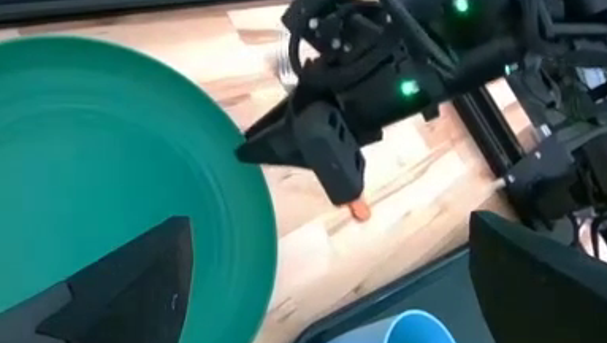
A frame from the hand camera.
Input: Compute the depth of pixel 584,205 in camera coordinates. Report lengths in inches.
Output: Roughly 26.1 inches from the viewpoint.
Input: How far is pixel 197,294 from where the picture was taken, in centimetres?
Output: It's roughly 35.6 centimetres from the lens.
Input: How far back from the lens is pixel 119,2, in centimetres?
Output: About 41.7 centimetres from the camera.
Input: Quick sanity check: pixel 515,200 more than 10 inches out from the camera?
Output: Yes.
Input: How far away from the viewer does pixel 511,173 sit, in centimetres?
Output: Close to 69.8 centimetres.
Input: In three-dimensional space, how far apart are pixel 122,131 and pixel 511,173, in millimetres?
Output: It's about 522 millimetres.
